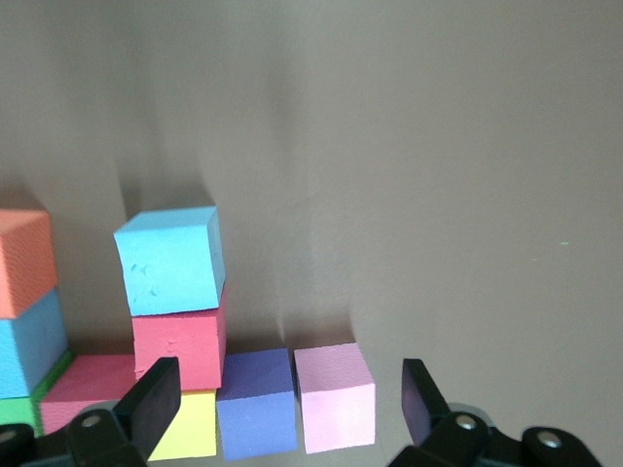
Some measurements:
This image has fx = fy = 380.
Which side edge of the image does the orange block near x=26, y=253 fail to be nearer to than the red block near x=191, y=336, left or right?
Right
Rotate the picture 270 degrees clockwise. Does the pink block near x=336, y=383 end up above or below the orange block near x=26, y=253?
Above
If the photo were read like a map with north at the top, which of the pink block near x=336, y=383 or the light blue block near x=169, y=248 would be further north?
The light blue block
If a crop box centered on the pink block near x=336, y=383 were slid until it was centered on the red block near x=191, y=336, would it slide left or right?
Left
